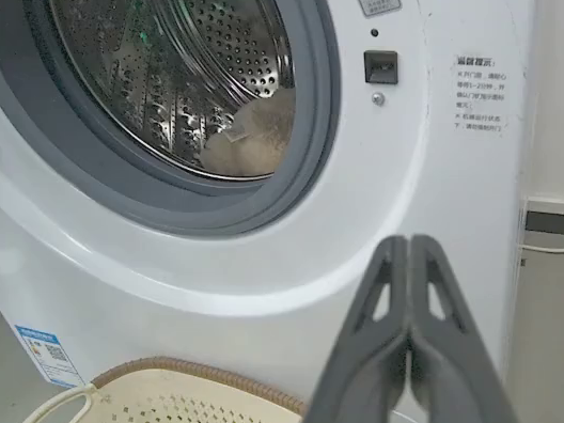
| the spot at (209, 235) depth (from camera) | 51.1 cm |
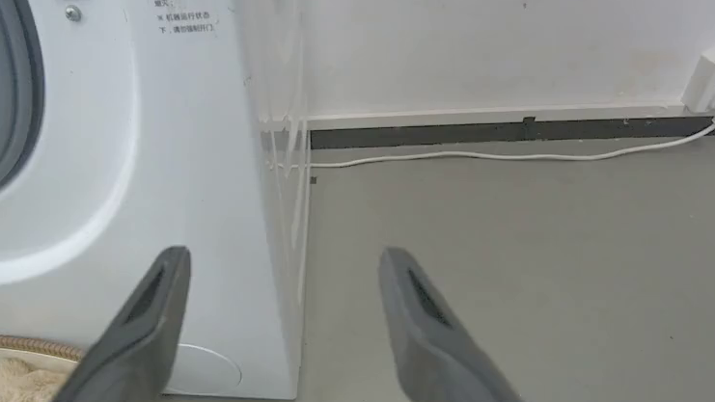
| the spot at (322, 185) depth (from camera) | 86.1 cm |
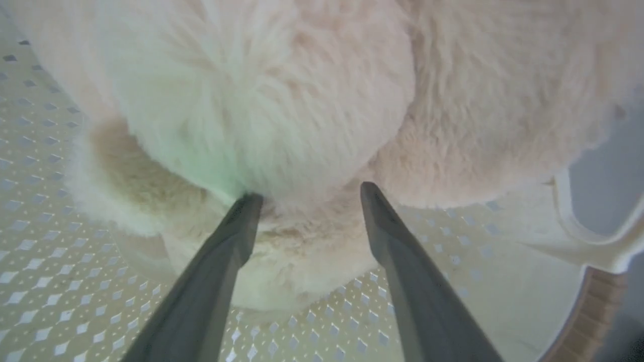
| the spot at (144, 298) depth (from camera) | 17.8 cm |
